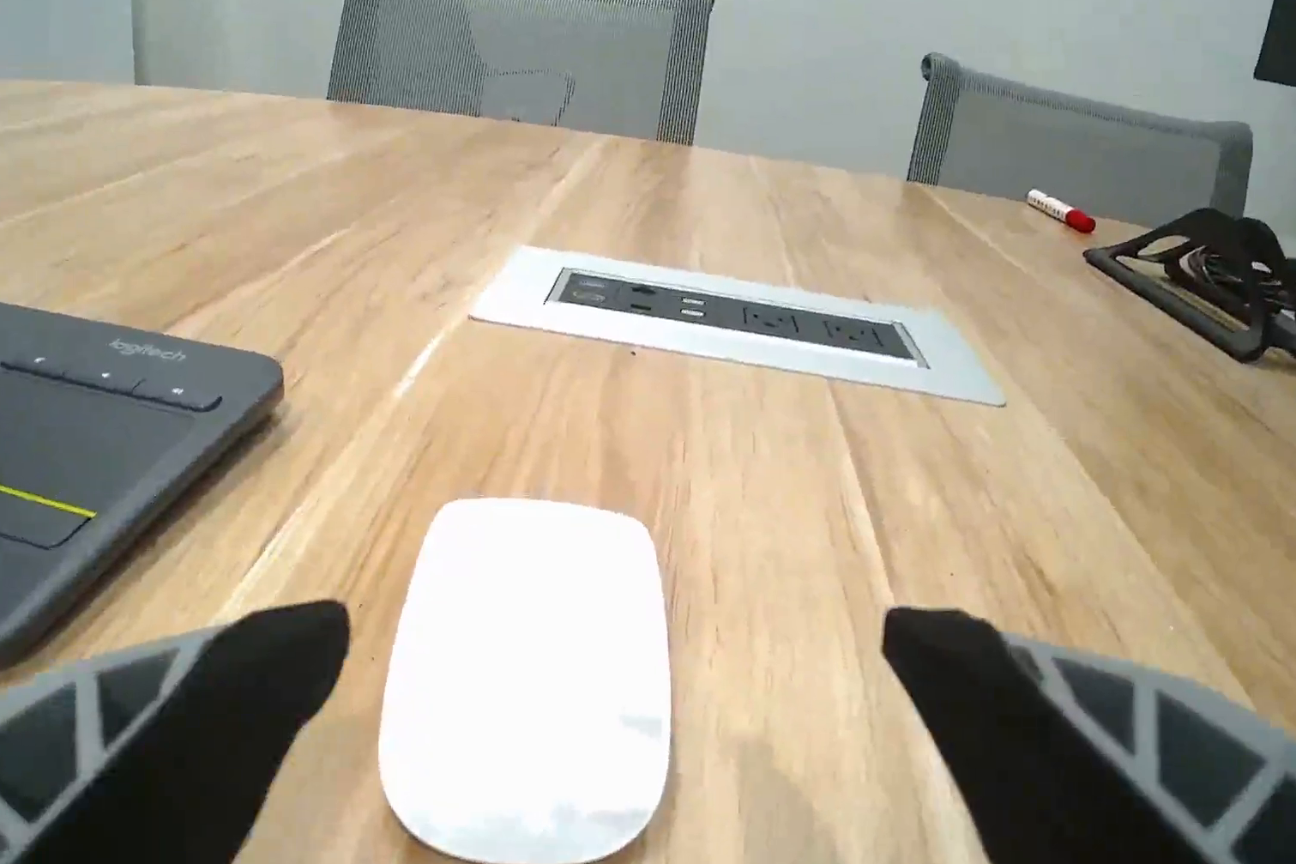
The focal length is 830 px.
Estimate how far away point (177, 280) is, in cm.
37.3
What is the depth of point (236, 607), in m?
0.19
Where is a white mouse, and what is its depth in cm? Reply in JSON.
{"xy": [529, 662], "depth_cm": 18.1}
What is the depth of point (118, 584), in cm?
19.3
